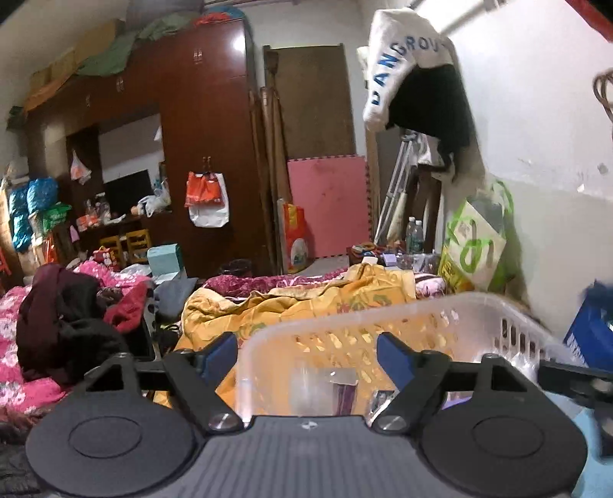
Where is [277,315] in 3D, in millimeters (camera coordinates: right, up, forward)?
(-99, -150, 972)

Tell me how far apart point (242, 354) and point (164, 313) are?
101.5 centimetres

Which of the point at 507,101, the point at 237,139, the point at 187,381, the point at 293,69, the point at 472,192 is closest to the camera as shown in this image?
the point at 187,381

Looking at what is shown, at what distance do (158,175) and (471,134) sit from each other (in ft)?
8.607

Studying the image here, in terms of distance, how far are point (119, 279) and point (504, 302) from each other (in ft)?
5.183

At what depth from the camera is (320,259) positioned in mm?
2729

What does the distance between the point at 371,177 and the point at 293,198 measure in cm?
77.0

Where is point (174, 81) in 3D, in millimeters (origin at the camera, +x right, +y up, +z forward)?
(-1073, 1551, 1757)

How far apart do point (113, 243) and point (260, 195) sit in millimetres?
1475

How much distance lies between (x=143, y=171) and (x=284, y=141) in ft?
4.609

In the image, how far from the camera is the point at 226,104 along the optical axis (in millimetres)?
1885

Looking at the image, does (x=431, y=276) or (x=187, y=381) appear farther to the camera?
(x=431, y=276)

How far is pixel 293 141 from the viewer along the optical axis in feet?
8.095

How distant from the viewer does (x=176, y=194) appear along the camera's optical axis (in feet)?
7.016

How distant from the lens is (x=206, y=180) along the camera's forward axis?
81.23 inches

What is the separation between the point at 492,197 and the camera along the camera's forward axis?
88.4 cm

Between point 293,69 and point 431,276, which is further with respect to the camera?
point 293,69

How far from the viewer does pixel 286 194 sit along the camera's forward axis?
2.511 m

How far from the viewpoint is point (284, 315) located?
96.4 centimetres

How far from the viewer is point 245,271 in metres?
2.280

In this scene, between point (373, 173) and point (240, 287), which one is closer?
point (240, 287)

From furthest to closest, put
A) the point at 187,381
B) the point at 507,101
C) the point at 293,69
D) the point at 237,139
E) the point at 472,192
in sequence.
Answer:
the point at 293,69 → the point at 237,139 → the point at 472,192 → the point at 507,101 → the point at 187,381

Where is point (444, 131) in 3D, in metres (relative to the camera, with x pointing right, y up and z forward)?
(0.571, 0.580, 0.973)
